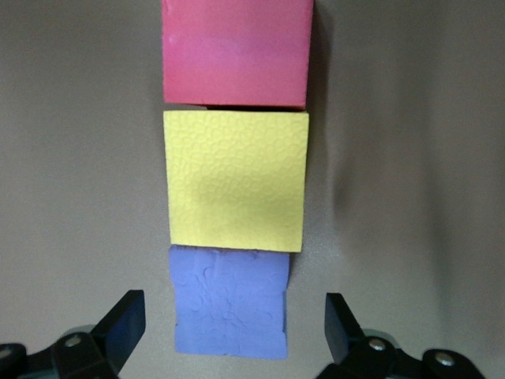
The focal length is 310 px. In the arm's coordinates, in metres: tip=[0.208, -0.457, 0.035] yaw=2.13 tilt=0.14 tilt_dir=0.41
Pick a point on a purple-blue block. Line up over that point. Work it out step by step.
Purple-blue block: pixel (230, 291)
Spot straight below the gripper: (235, 308)
Error right in the image ≈ 0.000 m
Error up in the image ≈ 0.020 m
Image right, in the arm's axes = (cos(yaw), sin(yaw)) = (cos(2.13), sin(2.13)) = (-0.531, 0.848)
Image up, in the arm's axes = (-sin(yaw), cos(yaw)) = (-0.848, -0.531)
Move = error right × image right + error up × image up = 0.000 × (-0.531, 0.848) + 0.020 × (-0.848, -0.531) = (-0.017, -0.011) m
Target = tip + move = (0.208, -0.457) + (-0.017, -0.011) = (0.191, -0.468) m
Distance to move = √((-0.017)² + (-0.011)²) = 0.02025 m
Lined up already (within 0.02 m)? 0.02025 ≥ 0.02, so no
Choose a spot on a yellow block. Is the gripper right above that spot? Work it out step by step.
Yellow block: pixel (235, 163)
Spot straight below the gripper: (235, 308)
Error right in the image ≈ 0.005 m
Error up in the image ≈ 0.081 m
Image right, in the arm's axes = (cos(yaw), sin(yaw)) = (cos(2.13), sin(2.13)) = (-0.531, 0.848)
Image up, in the arm's axes = (-sin(yaw), cos(yaw)) = (-0.848, -0.531)
Move = error right × image right + error up × image up = 0.005 × (-0.531, 0.848) + 0.081 × (-0.848, -0.531) = (-0.071, -0.039) m
Target = tip + move = (0.208, -0.457) + (-0.071, -0.039) = (0.137, -0.496) m
Distance to move = √((-0.071)² + (-0.039)²) = 0.081 m
Lined up (within 0.02 m)? 0.081 ≥ 0.02, so no
